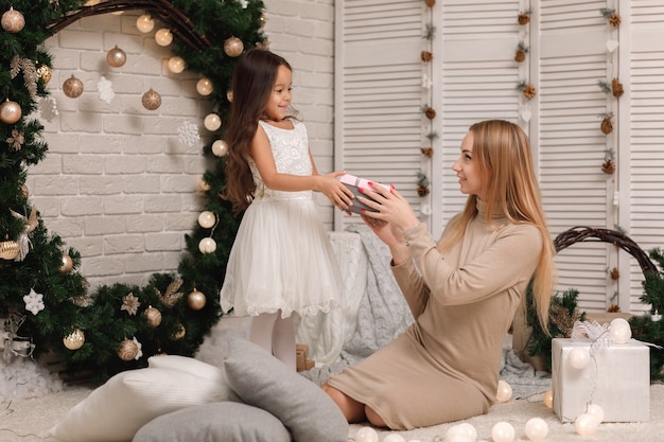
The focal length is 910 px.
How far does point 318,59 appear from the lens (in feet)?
16.0

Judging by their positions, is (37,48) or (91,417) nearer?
(91,417)

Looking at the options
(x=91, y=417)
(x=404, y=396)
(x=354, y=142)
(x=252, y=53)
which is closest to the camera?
(x=91, y=417)

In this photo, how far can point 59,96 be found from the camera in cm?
367

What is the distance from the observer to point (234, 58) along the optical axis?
13.2 feet

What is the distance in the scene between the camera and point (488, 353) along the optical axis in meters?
2.88

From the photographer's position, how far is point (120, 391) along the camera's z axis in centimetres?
224

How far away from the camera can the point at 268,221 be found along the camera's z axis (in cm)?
332

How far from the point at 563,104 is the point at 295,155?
178 cm

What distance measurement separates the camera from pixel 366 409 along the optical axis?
9.28 feet

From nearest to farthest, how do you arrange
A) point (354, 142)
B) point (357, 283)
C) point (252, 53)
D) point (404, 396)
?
1. point (404, 396)
2. point (252, 53)
3. point (357, 283)
4. point (354, 142)

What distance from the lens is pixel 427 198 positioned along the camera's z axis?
4.77m

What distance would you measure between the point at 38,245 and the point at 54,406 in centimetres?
59

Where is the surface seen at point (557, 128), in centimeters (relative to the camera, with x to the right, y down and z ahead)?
(113, -46, 456)

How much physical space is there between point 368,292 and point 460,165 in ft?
4.31

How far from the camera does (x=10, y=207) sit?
127 inches

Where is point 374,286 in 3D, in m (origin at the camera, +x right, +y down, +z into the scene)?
(0.19, 0.30, 4.12)

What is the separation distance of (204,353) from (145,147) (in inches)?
37.1

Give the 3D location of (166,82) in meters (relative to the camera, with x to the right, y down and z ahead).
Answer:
(-0.74, -0.62, 4.07)

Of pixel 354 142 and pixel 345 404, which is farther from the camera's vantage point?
pixel 354 142

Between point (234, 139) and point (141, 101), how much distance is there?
849 millimetres

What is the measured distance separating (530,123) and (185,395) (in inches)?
113

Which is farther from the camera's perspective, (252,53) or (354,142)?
(354,142)
